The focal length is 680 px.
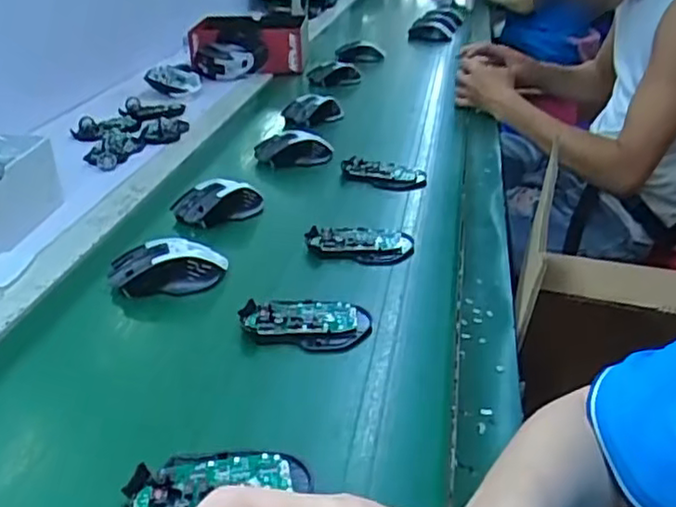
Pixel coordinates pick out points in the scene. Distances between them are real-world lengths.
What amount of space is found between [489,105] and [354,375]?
735 mm

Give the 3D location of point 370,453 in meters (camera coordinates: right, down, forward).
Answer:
(0.023, 0.142, 0.479)

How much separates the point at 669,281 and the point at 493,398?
46.6 cm

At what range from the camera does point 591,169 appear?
103.3 cm

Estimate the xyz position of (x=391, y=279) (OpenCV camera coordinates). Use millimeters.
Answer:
(54, 27, 683)

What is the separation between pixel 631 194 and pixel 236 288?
73.6 centimetres

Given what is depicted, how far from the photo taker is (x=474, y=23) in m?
1.94

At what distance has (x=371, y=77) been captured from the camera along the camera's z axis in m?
1.36

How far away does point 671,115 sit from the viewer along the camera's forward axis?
995 mm

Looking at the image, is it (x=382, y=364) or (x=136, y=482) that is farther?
(x=382, y=364)

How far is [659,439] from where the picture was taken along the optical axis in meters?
0.34

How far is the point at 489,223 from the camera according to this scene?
2.585 feet

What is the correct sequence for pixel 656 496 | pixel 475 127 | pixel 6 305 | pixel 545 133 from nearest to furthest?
1. pixel 656 496
2. pixel 6 305
3. pixel 475 127
4. pixel 545 133

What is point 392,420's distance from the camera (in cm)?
50.9

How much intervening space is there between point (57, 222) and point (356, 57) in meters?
0.86

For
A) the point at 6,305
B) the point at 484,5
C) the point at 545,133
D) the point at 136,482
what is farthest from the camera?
the point at 484,5

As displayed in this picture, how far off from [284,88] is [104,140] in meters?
0.36

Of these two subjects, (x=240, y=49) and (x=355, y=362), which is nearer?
(x=355, y=362)

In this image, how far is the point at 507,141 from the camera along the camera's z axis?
1.23 m

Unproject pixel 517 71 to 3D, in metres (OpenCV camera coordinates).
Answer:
(0.297, -0.301, 1.116)

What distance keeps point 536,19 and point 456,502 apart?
137.5 centimetres

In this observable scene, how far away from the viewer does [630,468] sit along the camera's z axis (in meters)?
0.35
